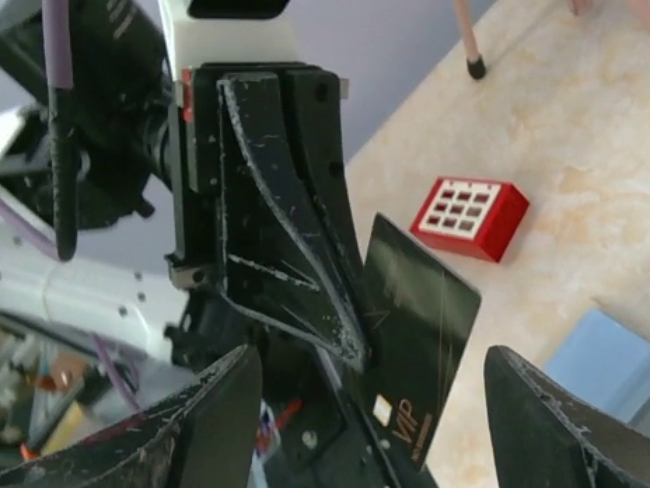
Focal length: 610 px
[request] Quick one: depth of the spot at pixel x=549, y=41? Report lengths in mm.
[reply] 626 mm
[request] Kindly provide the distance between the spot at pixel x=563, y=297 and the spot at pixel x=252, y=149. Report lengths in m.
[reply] 0.305 m
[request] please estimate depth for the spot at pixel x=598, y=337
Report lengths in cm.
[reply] 39.7 cm
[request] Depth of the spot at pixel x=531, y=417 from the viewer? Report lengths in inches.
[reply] 3.9 in
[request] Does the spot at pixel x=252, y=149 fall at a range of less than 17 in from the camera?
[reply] yes
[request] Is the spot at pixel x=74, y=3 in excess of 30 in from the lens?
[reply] no
